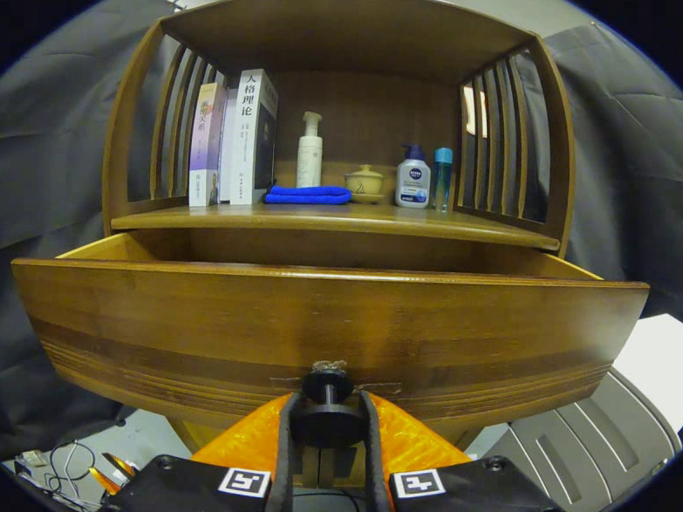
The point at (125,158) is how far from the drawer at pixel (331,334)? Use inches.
13.7 inches
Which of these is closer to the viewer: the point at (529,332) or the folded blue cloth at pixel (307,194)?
the point at (529,332)
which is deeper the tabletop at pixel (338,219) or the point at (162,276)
the tabletop at pixel (338,219)
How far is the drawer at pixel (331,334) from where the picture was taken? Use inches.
5.1 inches
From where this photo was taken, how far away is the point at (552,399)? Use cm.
14.7 centimetres
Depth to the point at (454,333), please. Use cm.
13.2 centimetres
